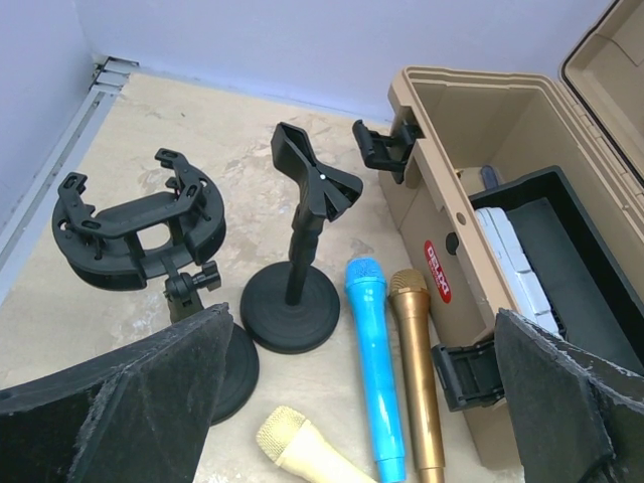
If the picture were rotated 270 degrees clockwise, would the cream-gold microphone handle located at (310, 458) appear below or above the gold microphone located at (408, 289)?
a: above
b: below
b: below
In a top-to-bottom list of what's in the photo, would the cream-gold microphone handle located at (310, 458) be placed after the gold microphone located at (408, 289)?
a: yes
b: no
a: yes
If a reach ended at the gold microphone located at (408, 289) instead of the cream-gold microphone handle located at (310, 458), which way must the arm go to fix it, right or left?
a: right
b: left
b: left
